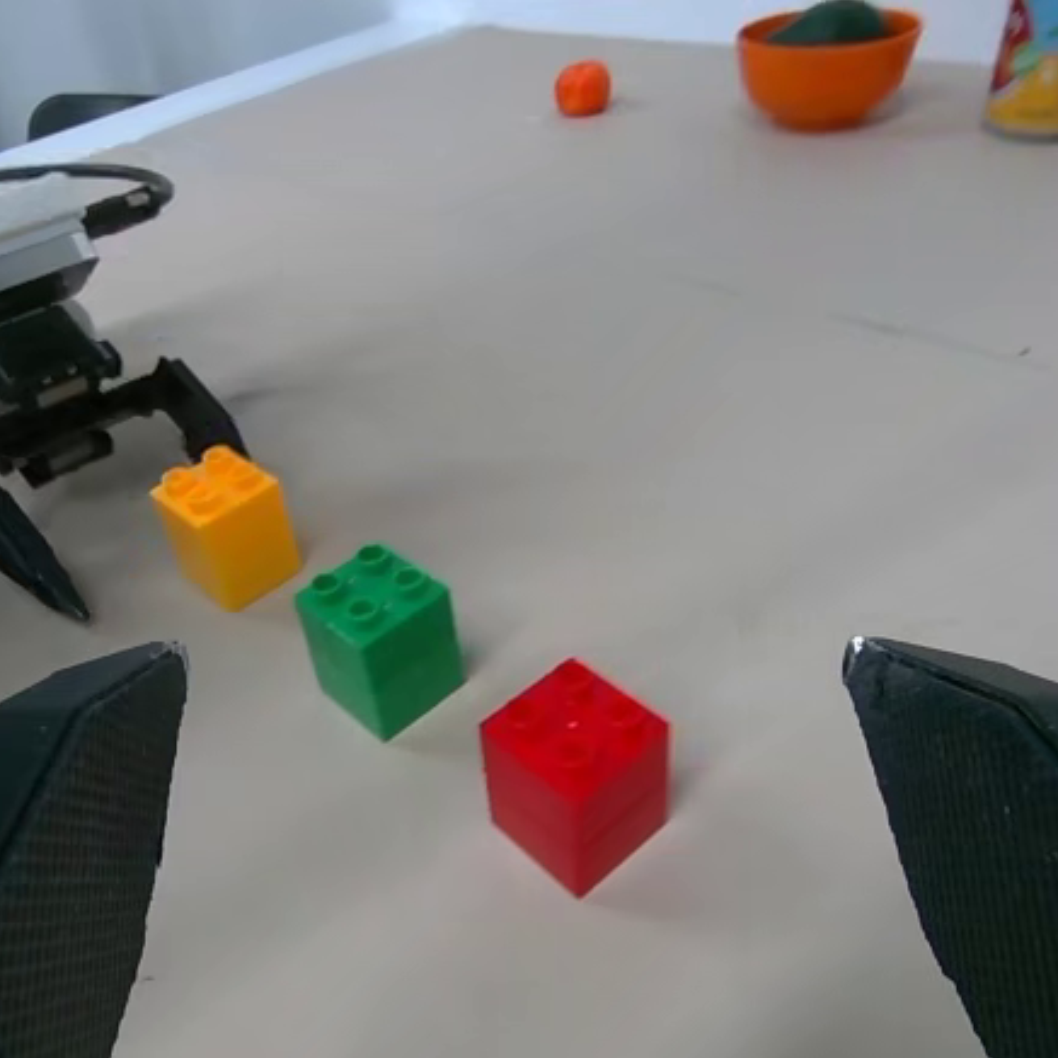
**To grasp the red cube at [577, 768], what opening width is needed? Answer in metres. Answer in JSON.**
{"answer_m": 0.046}

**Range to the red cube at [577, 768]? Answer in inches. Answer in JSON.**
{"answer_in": 7.6}

